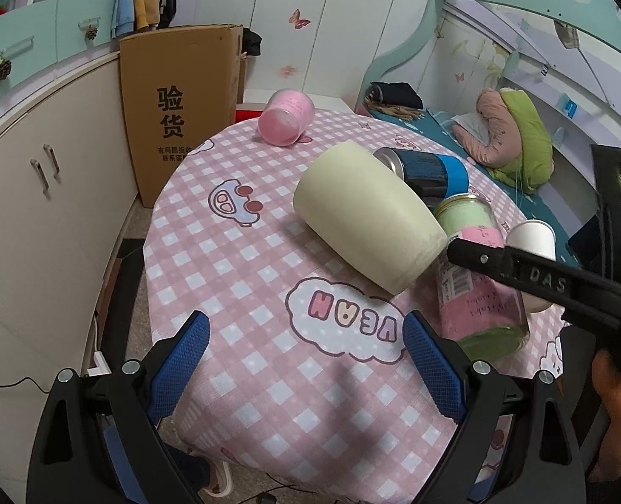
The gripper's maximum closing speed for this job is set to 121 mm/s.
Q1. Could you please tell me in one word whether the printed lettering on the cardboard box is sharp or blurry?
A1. Sharp

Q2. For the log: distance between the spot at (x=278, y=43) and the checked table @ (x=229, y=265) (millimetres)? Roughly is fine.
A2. Around 1561 mm.

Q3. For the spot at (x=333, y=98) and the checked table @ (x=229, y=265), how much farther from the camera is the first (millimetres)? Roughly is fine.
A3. Around 1271 mm.

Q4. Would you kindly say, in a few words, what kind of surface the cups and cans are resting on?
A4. A table with a checked cloth

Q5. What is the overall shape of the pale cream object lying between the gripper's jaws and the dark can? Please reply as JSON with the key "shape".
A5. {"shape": "tapered cylinder"}

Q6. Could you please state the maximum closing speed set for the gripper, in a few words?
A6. 121 mm/s

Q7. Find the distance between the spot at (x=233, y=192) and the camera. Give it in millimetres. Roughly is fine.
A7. Around 241 mm.

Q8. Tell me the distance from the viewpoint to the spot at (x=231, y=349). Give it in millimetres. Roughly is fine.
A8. Around 149 mm.

